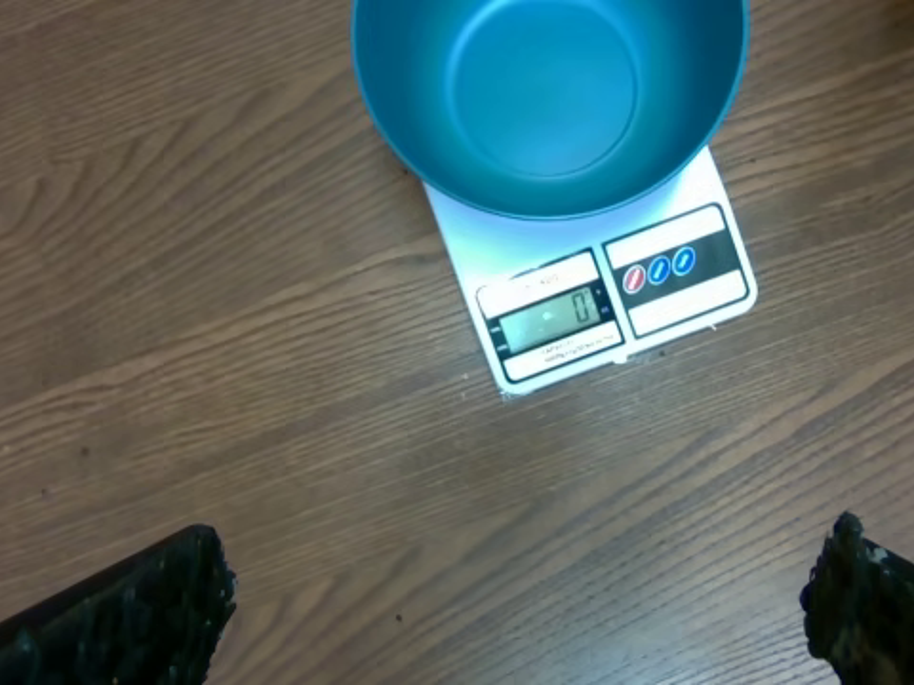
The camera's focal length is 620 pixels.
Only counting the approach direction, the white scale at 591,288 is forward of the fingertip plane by 9.6 inches.
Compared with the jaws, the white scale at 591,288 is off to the right.
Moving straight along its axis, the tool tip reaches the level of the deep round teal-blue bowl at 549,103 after 11.1 inches.
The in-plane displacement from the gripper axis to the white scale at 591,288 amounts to 1.3 inches to the right and 1.9 inches down.
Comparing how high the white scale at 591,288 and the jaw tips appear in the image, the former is higher.
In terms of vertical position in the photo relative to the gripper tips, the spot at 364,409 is further up.
